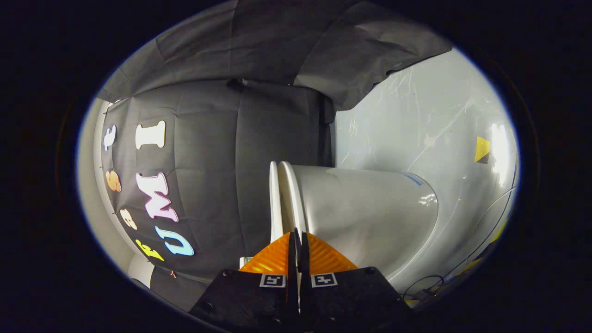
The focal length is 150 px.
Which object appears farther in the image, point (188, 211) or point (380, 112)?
point (188, 211)

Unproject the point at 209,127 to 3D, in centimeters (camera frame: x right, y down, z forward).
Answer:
(-39.9, -22.9, 55.4)

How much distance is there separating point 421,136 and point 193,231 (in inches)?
43.66

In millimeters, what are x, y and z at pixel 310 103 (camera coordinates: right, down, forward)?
(44, -366, 630)

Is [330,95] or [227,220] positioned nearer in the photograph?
[330,95]

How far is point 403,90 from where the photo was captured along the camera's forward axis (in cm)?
23.1

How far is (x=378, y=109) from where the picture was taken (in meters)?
0.343

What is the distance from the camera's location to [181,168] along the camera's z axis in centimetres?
57.0

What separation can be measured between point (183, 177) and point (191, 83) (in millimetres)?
550

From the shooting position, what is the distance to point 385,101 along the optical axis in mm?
304

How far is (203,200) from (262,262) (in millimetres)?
721

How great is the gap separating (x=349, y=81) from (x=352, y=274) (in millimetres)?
573

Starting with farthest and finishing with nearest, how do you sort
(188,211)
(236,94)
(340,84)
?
(188,211)
(236,94)
(340,84)

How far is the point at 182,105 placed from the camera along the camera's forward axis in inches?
19.37

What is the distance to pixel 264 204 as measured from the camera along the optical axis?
693 millimetres

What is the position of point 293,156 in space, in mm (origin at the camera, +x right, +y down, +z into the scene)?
(-31, -82, 661)

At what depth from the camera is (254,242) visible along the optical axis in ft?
2.483

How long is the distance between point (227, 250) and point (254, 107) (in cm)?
93.5

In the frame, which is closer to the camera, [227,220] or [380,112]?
[380,112]

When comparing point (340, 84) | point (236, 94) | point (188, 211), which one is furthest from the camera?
point (188, 211)

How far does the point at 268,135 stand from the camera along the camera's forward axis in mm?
615

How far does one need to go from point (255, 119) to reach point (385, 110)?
19.61 inches

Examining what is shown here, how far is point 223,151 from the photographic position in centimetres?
59.1
